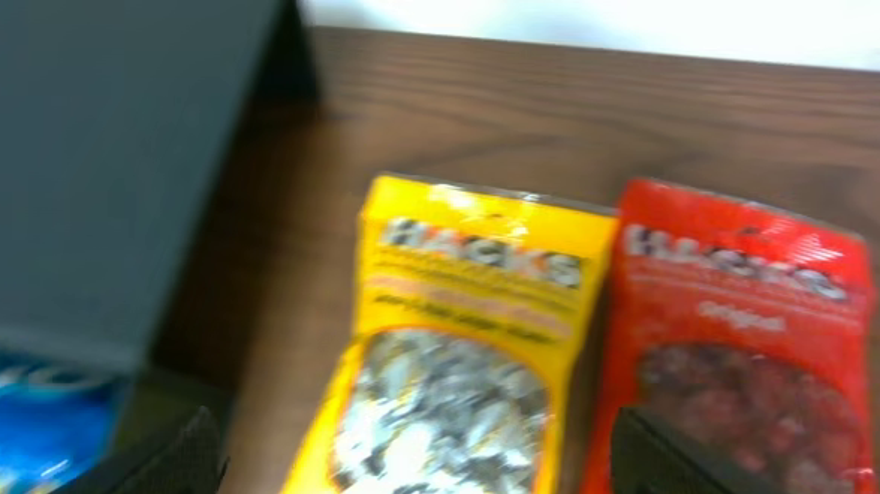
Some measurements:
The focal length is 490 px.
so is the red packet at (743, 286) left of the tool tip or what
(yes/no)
No.

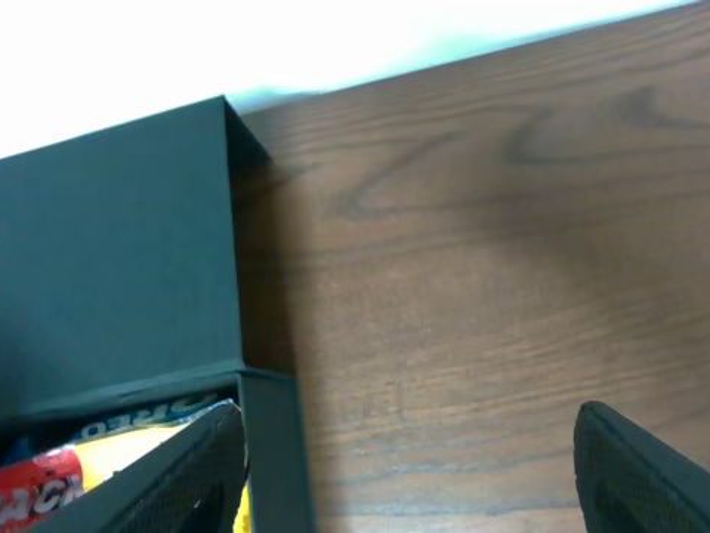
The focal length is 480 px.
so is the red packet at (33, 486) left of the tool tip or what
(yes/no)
Yes.

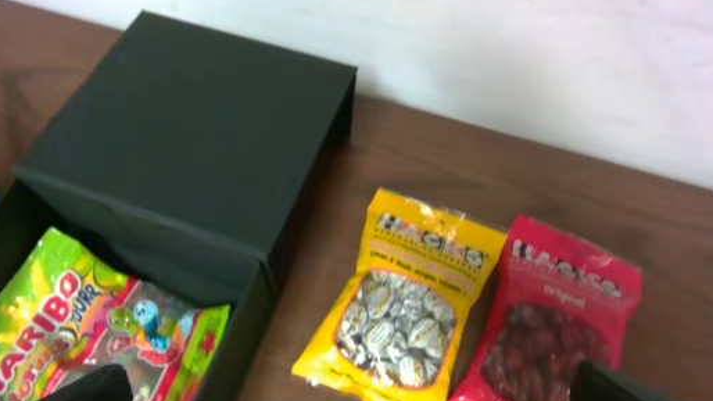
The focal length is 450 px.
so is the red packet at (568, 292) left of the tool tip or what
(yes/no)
No.

